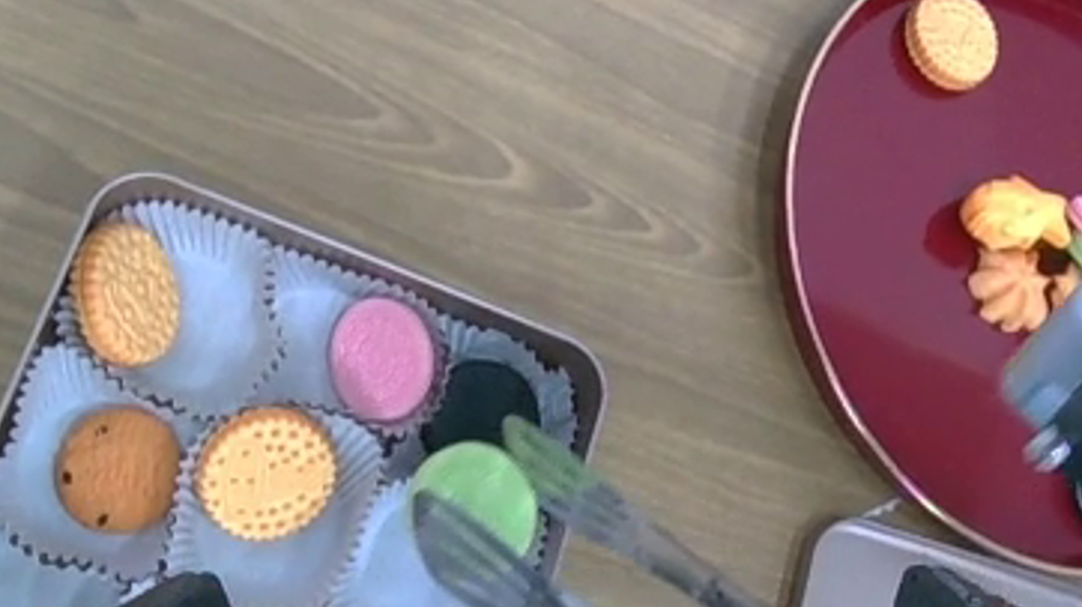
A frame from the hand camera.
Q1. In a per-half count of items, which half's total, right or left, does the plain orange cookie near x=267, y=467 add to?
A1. left

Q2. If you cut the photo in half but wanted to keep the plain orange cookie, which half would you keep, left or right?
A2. left

